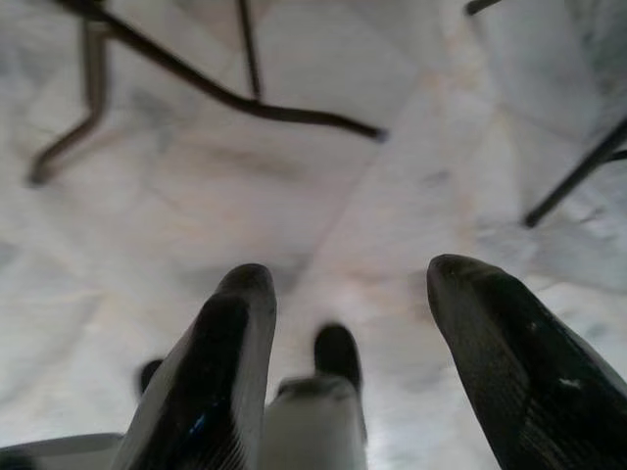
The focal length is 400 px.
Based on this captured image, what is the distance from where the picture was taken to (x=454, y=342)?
9.0cm

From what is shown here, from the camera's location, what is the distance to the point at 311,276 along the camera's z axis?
0.660 meters

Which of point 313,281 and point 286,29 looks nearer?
point 313,281

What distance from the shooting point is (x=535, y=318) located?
66mm

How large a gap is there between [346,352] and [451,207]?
0.300 meters

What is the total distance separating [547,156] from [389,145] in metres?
0.302

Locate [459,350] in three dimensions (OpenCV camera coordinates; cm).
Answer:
(3.2, 2.6, 8.7)

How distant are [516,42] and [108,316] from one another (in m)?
0.954

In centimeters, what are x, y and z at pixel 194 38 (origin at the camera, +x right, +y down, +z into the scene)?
(-25.1, -40.5, 82.1)

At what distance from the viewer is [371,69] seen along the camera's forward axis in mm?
796

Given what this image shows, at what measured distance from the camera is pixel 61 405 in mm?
634

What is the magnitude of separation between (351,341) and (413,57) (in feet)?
1.877

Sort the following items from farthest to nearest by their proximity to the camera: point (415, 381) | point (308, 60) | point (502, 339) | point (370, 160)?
point (308, 60) > point (370, 160) > point (415, 381) > point (502, 339)

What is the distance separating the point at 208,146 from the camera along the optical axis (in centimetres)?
77.5

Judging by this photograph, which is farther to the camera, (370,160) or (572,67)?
(572,67)

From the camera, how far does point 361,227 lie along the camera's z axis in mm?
672

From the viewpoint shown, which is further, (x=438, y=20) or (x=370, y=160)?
(x=438, y=20)

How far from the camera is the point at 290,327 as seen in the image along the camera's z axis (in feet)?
2.114

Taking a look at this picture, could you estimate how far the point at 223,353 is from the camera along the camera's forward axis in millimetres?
61

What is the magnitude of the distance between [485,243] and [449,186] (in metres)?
0.114

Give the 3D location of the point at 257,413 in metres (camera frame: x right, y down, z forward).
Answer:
(-0.011, 0.033, 0.073)

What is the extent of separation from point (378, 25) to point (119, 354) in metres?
0.796

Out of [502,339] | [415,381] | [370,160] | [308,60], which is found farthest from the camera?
[308,60]
